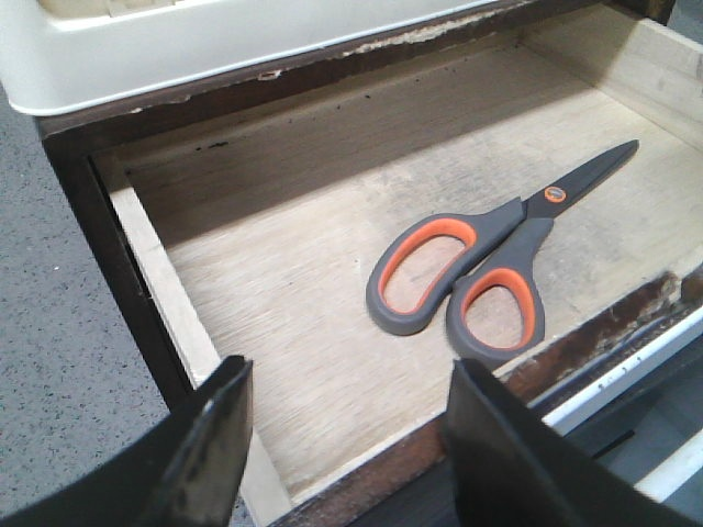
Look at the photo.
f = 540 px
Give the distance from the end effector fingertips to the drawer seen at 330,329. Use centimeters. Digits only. 12
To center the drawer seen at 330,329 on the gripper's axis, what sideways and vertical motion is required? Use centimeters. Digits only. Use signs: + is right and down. [-1, 5]
